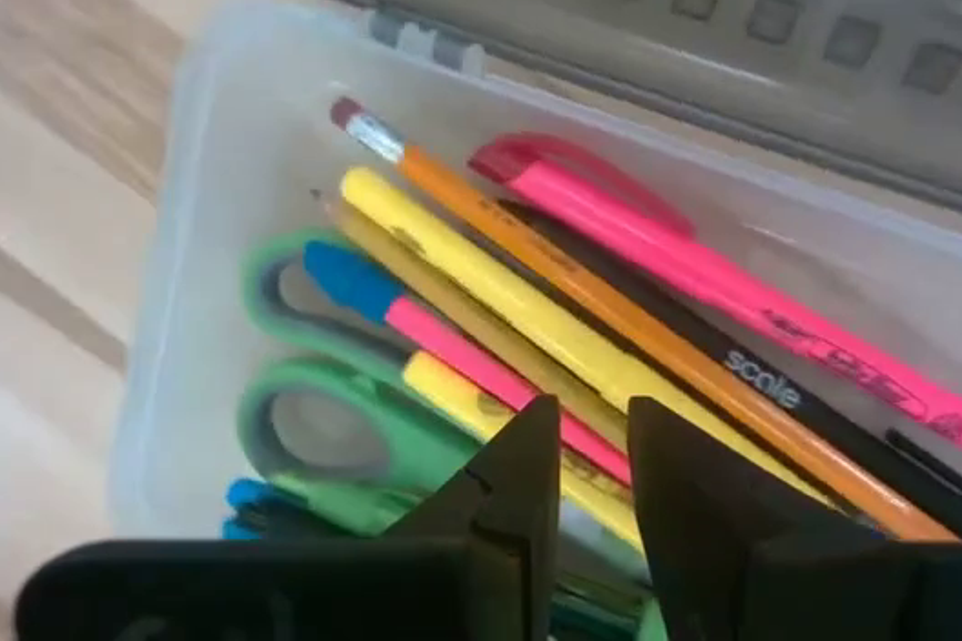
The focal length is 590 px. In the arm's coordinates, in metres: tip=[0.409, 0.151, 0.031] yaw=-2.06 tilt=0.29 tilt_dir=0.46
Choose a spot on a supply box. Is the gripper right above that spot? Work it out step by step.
Supply box: at (188, 261)
Going straight down, the gripper lands at: (611, 372)
Offset right in the picture ≈ -0.127 m
Offset up in the picture ≈ 0.021 m
Picture right, in the arm's axes = (cos(yaw), sin(yaw)) = (cos(-2.06), sin(-2.06)) = (-0.470, -0.883)
Picture up, in the arm's axes = (-sin(yaw), cos(yaw)) = (0.883, -0.470)
Move = offset right · picture right + offset up · picture up = -0.127 · (-0.470, -0.883) + 0.021 · (0.883, -0.470) = (0.078, 0.102) m
Goal = tip + move = (0.409, 0.151) + (0.078, 0.102) = (0.487, 0.253) m
Distance to move = √(0.078² + 0.102²) = 0.128 m
Lined up (within 0.02 m)? 0.128 ≥ 0.02, so no
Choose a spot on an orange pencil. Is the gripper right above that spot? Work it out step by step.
Orange pencil: at (554, 261)
Going straight down, the gripper lands at: (611, 372)
Offset right in the picture ≈ -0.015 m
Offset up in the picture ≈ 0.025 m
Picture right, in the arm's axes = (cos(yaw), sin(yaw)) = (cos(-2.06), sin(-2.06)) = (-0.470, -0.883)
Picture up, in the arm's axes = (-sin(yaw), cos(yaw)) = (0.883, -0.470)
Move = offset right · picture right + offset up · picture up = -0.015 · (-0.470, -0.883) + 0.025 · (0.883, -0.470) = (0.029, 0.001) m
Goal = tip + move = (0.409, 0.151) + (0.029, 0.001) = (0.438, 0.152) m
Distance to move = √(0.029² + 0.001²) = 0.029 m
Lined up (within 0.02 m)? 0.029 ≥ 0.02, so no
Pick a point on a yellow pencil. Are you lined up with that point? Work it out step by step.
Yellow pencil: at (445, 261)
Going straight down, the gripper lands at: (611, 372)
Offset right in the picture ≈ -0.040 m
Offset up in the picture ≈ 0.025 m
Picture right, in the arm's axes = (cos(yaw), sin(yaw)) = (cos(-2.06), sin(-2.06)) = (-0.470, -0.883)
Picture up, in the arm's axes = (-sin(yaw), cos(yaw)) = (0.883, -0.470)
Move = offset right · picture right + offset up · picture up = -0.040 · (-0.470, -0.883) + 0.025 · (0.883, -0.470) = (0.041, 0.024) m
Goal = tip + move = (0.409, 0.151) + (0.041, 0.024) = (0.450, 0.175) m
Distance to move = √(0.041² + 0.024²) = 0.048 m
Lined up (within 0.02 m)? 0.048 ≥ 0.02, so no
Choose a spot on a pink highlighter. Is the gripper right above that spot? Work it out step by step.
Pink highlighter: at (740, 297)
Going straight down, the gripper lands at: (611, 372)
Offset right in the picture ≈ 0.028 m
Offset up in the picture ≈ 0.018 m
Picture right, in the arm's axes = (cos(yaw), sin(yaw)) = (cos(-2.06), sin(-2.06)) = (-0.470, -0.883)
Picture up, in the arm's axes = (-sin(yaw), cos(yaw)) = (0.883, -0.470)
Move = offset right · picture right + offset up · picture up = 0.028 · (-0.470, -0.883) + 0.018 · (0.883, -0.470) = (0.003, -0.033) m
Goal = tip + move = (0.409, 0.151) + (0.003, -0.033) = (0.412, 0.118) m
Distance to move = √(0.003² + (-0.033)²) = 0.033 m
Lined up (within 0.02 m)? 0.033 ≥ 0.02, so no
